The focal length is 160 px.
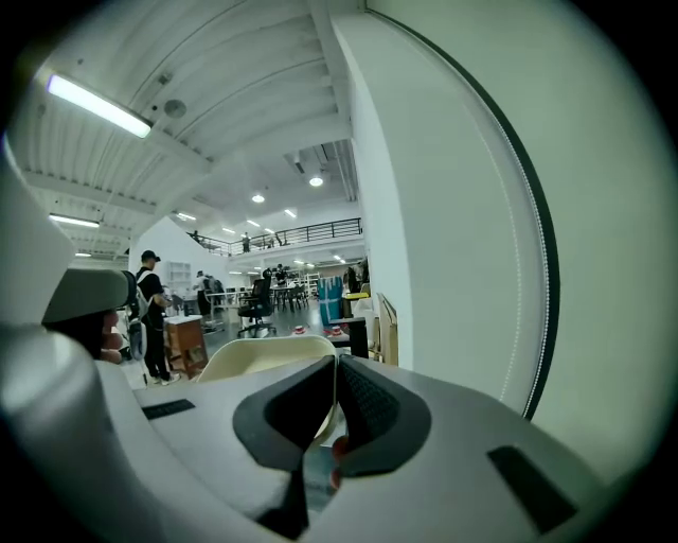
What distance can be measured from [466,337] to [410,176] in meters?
0.221

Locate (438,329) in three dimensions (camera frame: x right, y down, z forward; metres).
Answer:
(0.120, 0.067, 0.171)

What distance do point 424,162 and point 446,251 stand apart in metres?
0.126

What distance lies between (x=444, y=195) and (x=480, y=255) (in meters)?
0.089

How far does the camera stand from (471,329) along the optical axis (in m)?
0.164

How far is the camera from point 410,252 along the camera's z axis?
0.589 feet

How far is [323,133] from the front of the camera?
1.431 meters

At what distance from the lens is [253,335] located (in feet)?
8.385

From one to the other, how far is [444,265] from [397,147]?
0.571 ft

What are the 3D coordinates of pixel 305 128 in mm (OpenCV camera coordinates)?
(-386, -1656, 1430)

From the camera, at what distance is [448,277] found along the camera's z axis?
0.171 meters

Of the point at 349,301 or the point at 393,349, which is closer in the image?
the point at 393,349

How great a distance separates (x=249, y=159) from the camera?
1.576 m

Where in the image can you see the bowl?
[249, 357]

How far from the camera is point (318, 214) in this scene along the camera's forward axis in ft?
20.392

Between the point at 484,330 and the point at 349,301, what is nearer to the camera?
the point at 484,330

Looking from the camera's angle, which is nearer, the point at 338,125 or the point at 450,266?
the point at 450,266

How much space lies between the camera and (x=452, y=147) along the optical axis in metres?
0.171
